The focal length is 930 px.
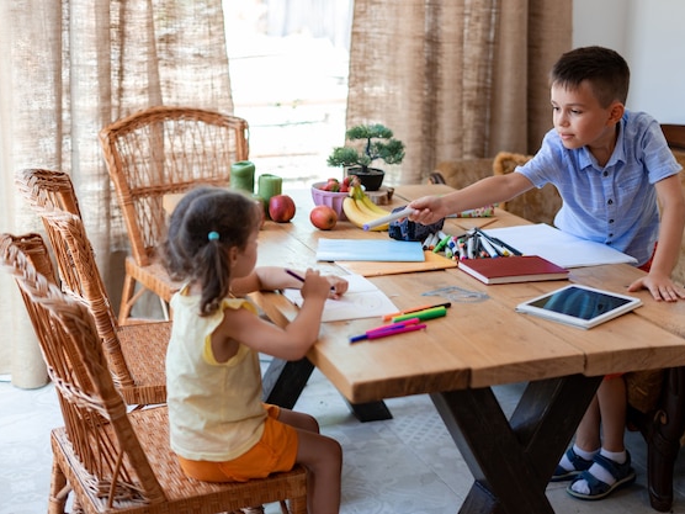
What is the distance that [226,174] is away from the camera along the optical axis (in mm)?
3456

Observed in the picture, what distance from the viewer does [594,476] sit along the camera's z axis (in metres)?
2.61

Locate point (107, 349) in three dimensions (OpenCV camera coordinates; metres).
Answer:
(-0.55, 0.21, 2.18)

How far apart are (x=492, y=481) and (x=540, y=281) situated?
0.50 m

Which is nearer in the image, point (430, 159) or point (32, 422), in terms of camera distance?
point (32, 422)

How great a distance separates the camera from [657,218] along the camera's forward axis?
254cm

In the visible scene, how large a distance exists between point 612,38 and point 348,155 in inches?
72.7

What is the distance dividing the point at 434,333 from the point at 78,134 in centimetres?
192

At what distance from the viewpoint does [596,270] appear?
7.34ft

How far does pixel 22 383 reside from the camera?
3.28 m

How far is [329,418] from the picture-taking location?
121 inches

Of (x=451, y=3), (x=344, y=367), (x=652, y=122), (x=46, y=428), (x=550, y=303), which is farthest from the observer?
(x=451, y=3)

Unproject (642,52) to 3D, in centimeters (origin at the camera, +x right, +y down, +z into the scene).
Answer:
(125, -85, 387)

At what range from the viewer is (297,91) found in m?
3.72

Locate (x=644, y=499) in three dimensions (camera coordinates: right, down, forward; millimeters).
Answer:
(845, 678, 2596)

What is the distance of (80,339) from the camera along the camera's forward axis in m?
1.53

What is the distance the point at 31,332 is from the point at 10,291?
0.17m

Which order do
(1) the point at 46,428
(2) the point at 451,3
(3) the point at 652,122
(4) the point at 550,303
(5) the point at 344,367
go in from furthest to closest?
(2) the point at 451,3 → (1) the point at 46,428 → (3) the point at 652,122 → (4) the point at 550,303 → (5) the point at 344,367

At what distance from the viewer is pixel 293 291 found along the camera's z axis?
2.01 metres

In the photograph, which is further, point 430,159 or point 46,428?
point 430,159

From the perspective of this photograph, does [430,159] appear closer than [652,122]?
No

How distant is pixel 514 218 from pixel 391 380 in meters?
1.28

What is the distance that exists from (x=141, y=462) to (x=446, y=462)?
1.32 meters
